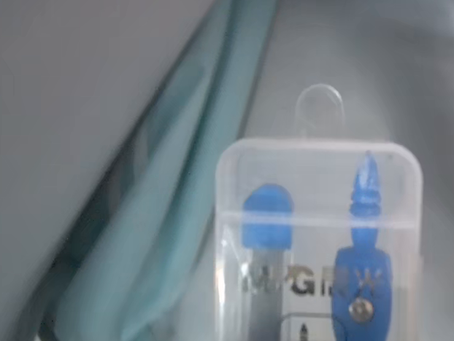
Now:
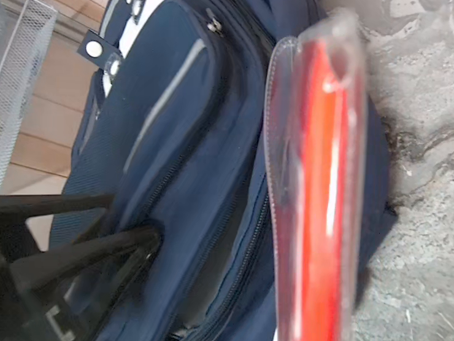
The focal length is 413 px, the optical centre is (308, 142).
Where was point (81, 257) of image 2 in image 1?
moved
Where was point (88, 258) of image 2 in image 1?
moved
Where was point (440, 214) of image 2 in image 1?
out of view
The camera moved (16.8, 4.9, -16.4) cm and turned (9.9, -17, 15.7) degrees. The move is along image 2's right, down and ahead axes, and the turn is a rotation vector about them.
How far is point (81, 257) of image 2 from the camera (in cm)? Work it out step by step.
Match in image 1: it moved, so can't triangulate
Depth by eye ≈ 22.3 cm
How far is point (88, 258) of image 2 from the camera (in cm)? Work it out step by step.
Match in image 1: it moved, so can't triangulate
Depth by eye ≈ 22.6 cm
